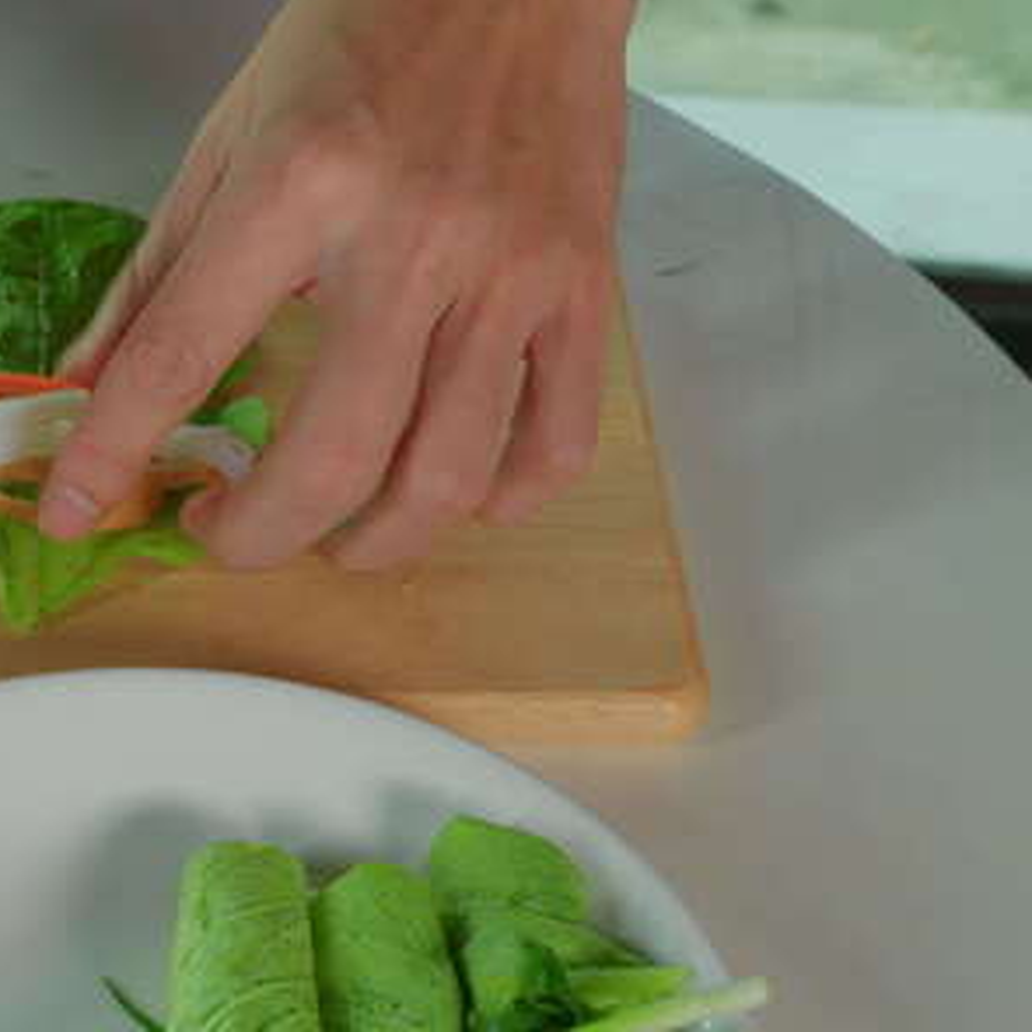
In this picture, how far from the camera is the green vegetable roll located at x=505, y=872 (inches)? Return JSON.
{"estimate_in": 29.6}
